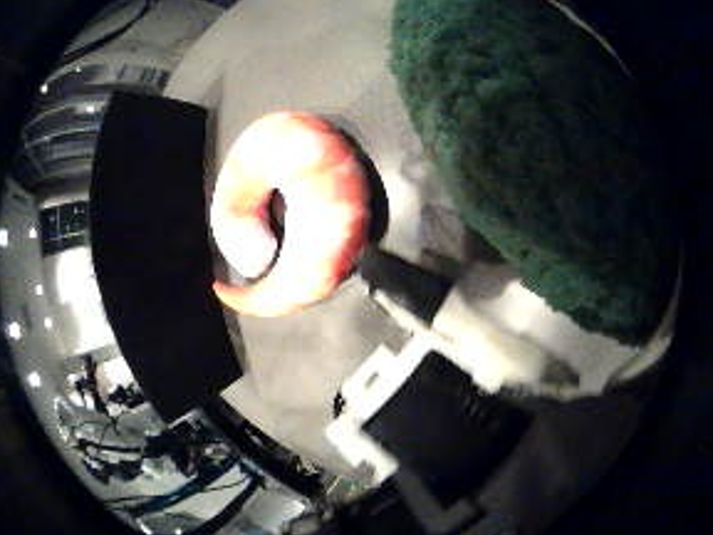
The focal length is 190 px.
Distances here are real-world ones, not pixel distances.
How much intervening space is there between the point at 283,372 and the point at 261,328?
56 mm

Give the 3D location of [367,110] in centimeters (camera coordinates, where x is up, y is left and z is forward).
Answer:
(9.7, -0.9, 9.3)

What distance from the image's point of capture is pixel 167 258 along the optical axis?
0.14 metres

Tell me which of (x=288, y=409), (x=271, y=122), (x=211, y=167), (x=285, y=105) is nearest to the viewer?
(x=271, y=122)

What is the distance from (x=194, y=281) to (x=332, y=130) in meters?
0.22

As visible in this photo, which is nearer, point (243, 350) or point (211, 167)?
point (211, 167)

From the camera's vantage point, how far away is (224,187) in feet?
0.33

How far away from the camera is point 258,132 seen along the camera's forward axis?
0.256ft

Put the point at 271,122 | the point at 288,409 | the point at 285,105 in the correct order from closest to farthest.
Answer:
the point at 271,122
the point at 285,105
the point at 288,409

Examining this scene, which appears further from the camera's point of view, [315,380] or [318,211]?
[315,380]

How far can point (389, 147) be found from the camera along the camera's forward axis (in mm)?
95

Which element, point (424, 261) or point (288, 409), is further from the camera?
point (288, 409)

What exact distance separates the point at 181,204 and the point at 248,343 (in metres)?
0.18

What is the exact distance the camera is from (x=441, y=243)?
9.8cm

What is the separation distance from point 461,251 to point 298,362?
0.550 feet

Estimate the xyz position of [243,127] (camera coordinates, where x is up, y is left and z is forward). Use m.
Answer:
(0.137, 0.108, 0.132)

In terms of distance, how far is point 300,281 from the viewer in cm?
9.4

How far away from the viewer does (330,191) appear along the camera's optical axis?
0.08 m

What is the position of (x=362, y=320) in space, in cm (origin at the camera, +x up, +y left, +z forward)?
(-3.7, -0.5, 12.8)

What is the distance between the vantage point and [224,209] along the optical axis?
10.5cm

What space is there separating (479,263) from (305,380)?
0.18 metres

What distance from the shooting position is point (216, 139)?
15.1cm

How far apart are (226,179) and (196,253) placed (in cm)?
13.3
